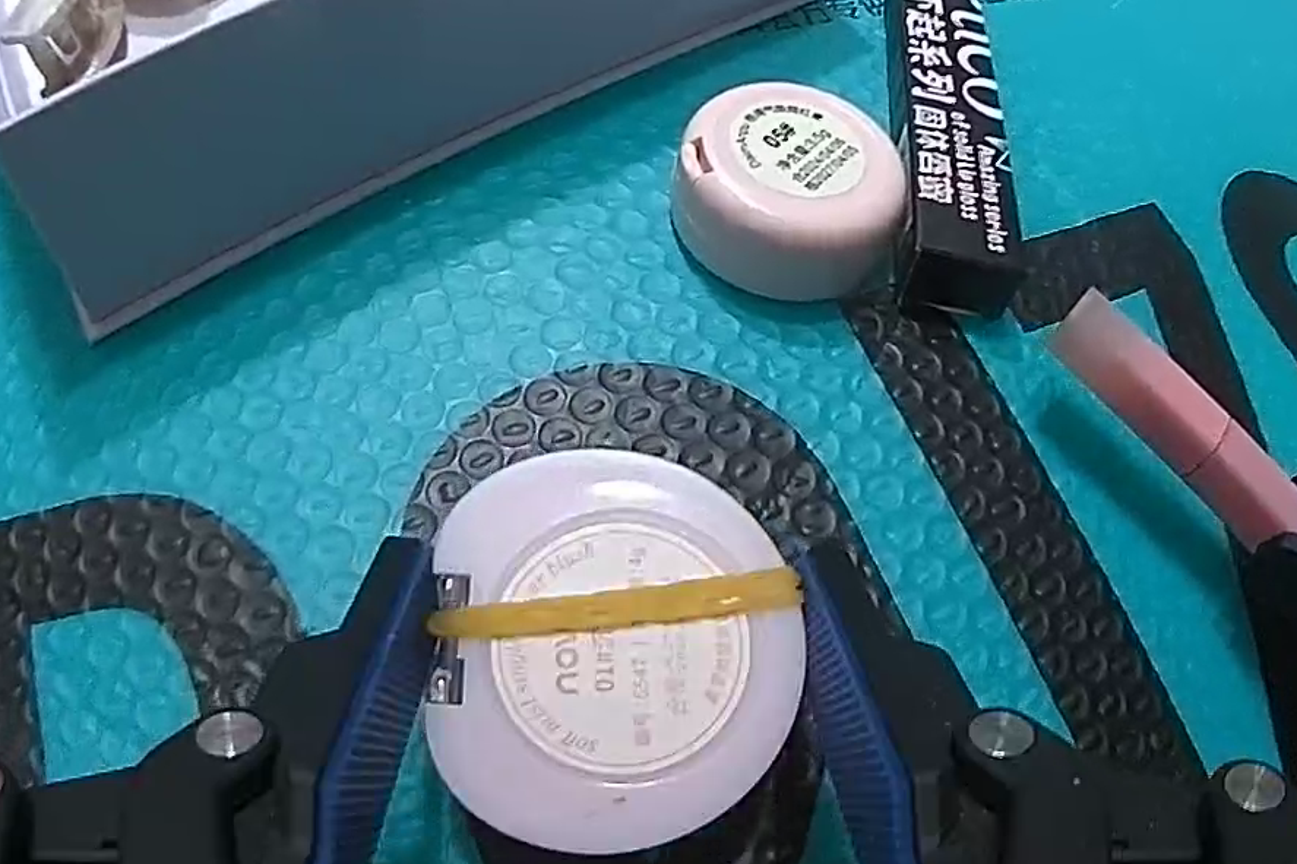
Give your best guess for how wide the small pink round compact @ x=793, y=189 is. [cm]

4.8

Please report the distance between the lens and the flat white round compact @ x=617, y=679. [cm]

10.6

